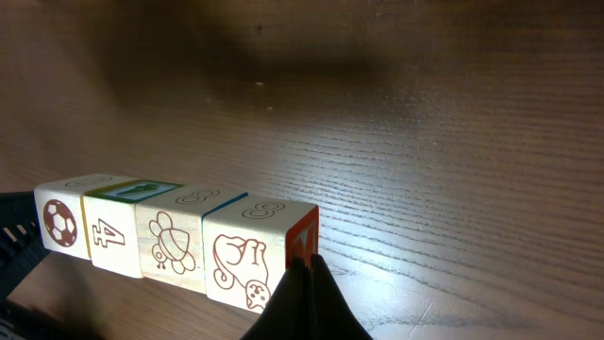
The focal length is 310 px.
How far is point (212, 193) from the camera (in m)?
0.128
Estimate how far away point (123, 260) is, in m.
0.117
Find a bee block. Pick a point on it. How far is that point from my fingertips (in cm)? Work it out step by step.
Where the fingertips would meet: pixel (298, 281), depth ≈ 9.5 cm
Bee block: pixel (171, 213), depth ≈ 10.5 cm
Forward = object depth - fingertip depth = 10.5 - 9.5 = 1.0 cm
Right of the fingertips ≈ -4.4 cm
Down from the fingertips ≈ -1.9 cm
Straight-line distance = √(forward² + right² + down²) = √(1.0² + (-4.4)² + (-1.9)²) = 4.9 cm
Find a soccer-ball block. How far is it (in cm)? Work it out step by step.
Position in the image: (59, 221)
Edges: (48, 202), (72, 244)
Size in the image = √((72 - 48)² + (244 - 202)²) = 48 px
Real size ≈ 2.0 cm
Depth = focal length × real size / size in the image = 310 × 2.0 / 48 = 12.9 cm
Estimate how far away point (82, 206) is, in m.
0.120
